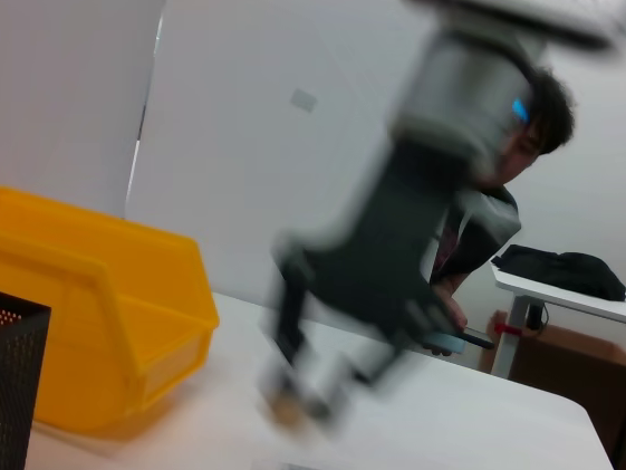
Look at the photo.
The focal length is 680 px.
Q: What depth would a depth sensor at the camera report for the spot at pixel column 113, row 248?
a) 22.0 inches
b) 159.5 inches
c) 82.4 inches
d) 42.5 inches
A: a
Q: Looking at this photo, is the yellow bin at column 83, row 306 or the spot at pixel column 96, row 194 farther from where the picture was taken?
a) the yellow bin at column 83, row 306
b) the spot at pixel column 96, row 194
A: b
Q: In this photo, does the spot at pixel column 228, row 335 lie less than 40 inches from the point the shot was taken from?
a) No
b) Yes
A: b
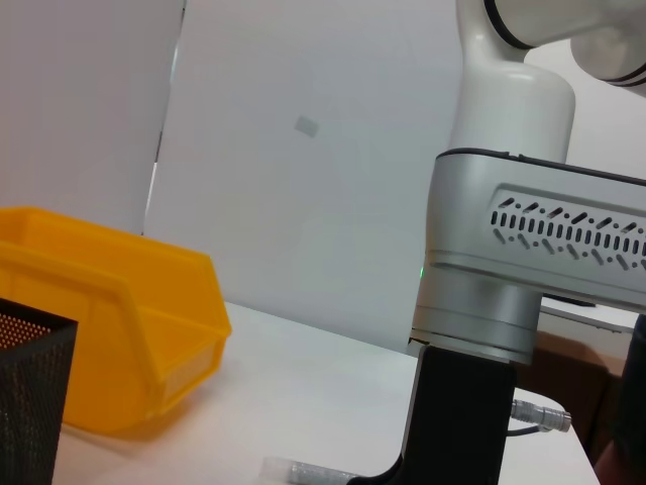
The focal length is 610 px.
Q: What depth would a depth sensor at the camera report for the pen holder at column 31, row 404?
a) 21.2 inches
b) 12.3 inches
A: b
Q: Looking at this photo, is the spot at pixel column 593, row 365 or the spot at pixel column 524, row 96 farther from where the picture was taken?
a) the spot at pixel column 593, row 365
b) the spot at pixel column 524, row 96
A: a
Q: In this photo, does the spot at pixel column 273, row 76 lie less than 75 inches from the point the shot was taken from?
a) Yes
b) No
A: a
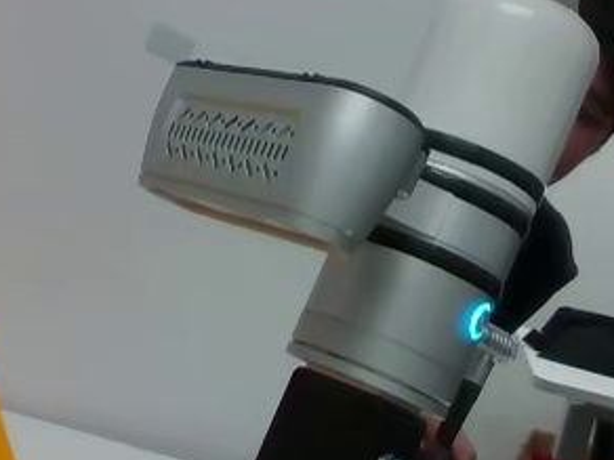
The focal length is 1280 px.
Q: What depth would a depth sensor at the camera report for the spot at pixel column 9, row 362?
a) 33.7 inches
b) 60.0 inches
c) 18.9 inches
d) 106.9 inches
A: a
Q: Looking at this photo, is the spot at pixel column 589, row 450 or the spot at pixel column 562, row 34 farther from where the picture was taken?
a) the spot at pixel column 589, row 450
b) the spot at pixel column 562, row 34
A: a
Q: In this photo, does the spot at pixel column 125, row 139 lie less than 60 inches from the point the shot was taken from?
a) Yes
b) No
A: a
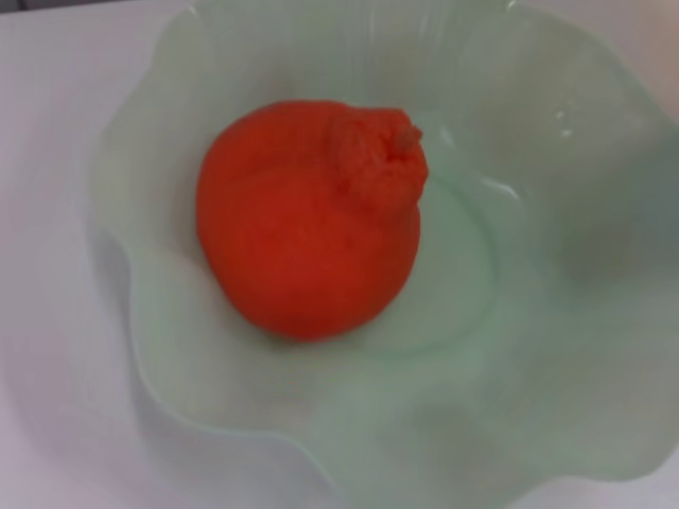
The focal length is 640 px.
Q: What depth would a depth sensor at the camera report for the spot at pixel column 199, row 483?
a) 14.1 inches
b) 8.6 inches
c) 5.2 inches
d) 3.2 inches
A: b
Q: In this photo, does the spot at pixel column 127, row 451 lie less than 20 inches from the point the shot was taken from?
a) No
b) Yes
A: b
